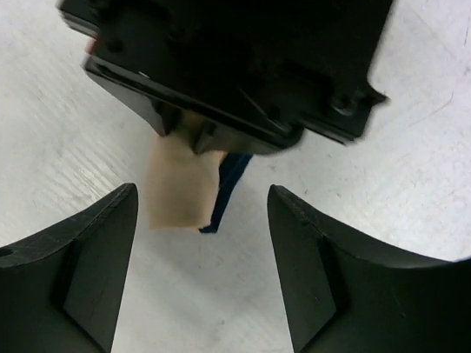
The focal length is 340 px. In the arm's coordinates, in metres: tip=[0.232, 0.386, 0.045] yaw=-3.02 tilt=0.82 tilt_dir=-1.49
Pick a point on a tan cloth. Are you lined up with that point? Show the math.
Tan cloth: at (182, 185)
Going straight down, the gripper lands at: (194, 180)
Gap right in the image ≈ -0.005 m
Gap up in the image ≈ -0.002 m
Image right, in the arm's axes = (cos(yaw), sin(yaw)) = (cos(-3.02), sin(-3.02)) = (-0.993, -0.121)
Image up, in the arm's axes = (-sin(yaw), cos(yaw)) = (0.121, -0.993)
Move = gap right × image right + gap up × image up = -0.005 × (-0.993, -0.121) + (-0.002) × (0.121, -0.993) = (0.005, 0.003) m
New position = tip + move = (0.232, 0.386) + (0.005, 0.003) = (0.237, 0.389) m
Length of the move = √(0.005² + 0.003²) = 0.006 m
Lined up (within 0.02 m)? 0.006 < 0.02, so yes
